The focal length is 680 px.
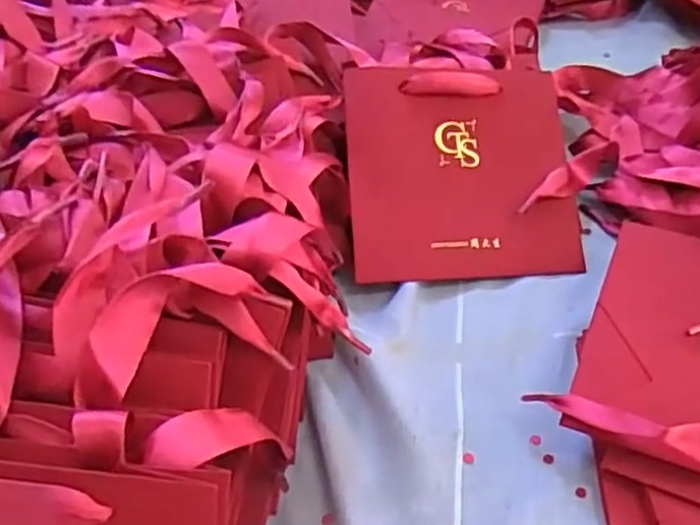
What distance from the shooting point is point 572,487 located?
0.313 m

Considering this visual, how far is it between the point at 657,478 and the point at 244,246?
0.675ft

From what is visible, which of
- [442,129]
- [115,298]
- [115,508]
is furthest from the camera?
[442,129]

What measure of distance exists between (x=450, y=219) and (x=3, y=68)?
0.281m

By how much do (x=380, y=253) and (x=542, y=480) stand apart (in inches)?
6.16

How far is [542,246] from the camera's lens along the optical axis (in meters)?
0.409

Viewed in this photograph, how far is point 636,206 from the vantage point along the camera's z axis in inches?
16.01

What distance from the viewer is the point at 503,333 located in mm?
378

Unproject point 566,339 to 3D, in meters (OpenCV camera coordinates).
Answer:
(0.120, 0.043, 0.370)

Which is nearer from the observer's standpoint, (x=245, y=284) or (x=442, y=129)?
(x=245, y=284)

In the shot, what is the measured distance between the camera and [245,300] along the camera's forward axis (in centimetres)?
27.5

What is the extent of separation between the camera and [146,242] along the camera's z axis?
0.287 metres

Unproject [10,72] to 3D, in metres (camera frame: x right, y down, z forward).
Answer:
(-0.203, -0.114, 0.419)

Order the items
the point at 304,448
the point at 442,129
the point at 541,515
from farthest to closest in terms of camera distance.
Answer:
the point at 442,129
the point at 304,448
the point at 541,515

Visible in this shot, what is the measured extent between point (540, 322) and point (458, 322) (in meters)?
0.047

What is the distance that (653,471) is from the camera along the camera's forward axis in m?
0.292

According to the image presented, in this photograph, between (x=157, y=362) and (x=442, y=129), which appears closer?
(x=157, y=362)

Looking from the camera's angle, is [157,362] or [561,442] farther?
[561,442]

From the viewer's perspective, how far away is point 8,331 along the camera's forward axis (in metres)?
0.264

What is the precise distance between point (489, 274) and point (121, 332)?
22.7cm

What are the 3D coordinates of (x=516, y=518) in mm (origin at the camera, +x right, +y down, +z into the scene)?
(76, 117, 306)

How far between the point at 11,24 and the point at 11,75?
4.3cm

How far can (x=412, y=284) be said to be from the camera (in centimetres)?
39.9
